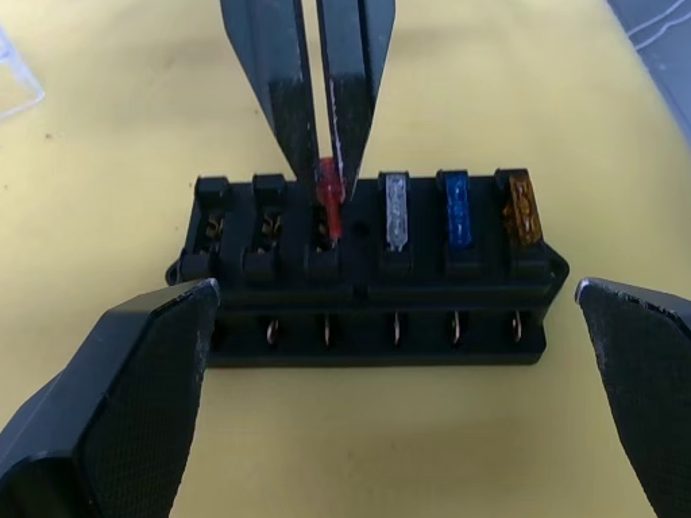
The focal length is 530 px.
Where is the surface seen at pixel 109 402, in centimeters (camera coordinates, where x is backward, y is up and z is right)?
(-6.1, -1.6, -2.7)

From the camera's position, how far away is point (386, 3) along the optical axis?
0.107 meters

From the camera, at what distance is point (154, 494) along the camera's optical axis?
0.072 meters

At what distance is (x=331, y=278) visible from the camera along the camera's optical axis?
12.3 centimetres

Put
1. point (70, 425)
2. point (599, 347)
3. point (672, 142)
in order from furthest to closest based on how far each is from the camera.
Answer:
point (672, 142) > point (599, 347) > point (70, 425)

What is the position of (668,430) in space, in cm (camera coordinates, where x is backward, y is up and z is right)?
(-7.7, -2.5, 4.7)

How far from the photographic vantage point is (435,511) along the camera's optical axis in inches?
4.69

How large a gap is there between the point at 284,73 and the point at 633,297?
0.245ft

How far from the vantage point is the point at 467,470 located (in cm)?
12.5

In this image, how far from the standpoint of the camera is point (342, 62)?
104 mm

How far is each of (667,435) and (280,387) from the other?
3.62 inches

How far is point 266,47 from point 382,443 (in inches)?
3.74

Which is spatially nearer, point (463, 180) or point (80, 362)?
point (80, 362)

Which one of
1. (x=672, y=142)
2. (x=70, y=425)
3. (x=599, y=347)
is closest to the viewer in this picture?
(x=70, y=425)

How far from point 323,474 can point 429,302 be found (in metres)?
0.049

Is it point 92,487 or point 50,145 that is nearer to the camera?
point 92,487

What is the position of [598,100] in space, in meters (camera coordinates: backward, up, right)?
(-0.191, 0.058, 0.092)

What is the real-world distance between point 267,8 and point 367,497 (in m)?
0.108

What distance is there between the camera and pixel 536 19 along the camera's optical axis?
219 millimetres

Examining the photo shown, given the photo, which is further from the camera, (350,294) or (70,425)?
(350,294)

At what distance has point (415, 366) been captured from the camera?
14.1 cm

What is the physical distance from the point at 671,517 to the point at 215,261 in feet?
0.330

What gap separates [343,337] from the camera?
5.27 inches
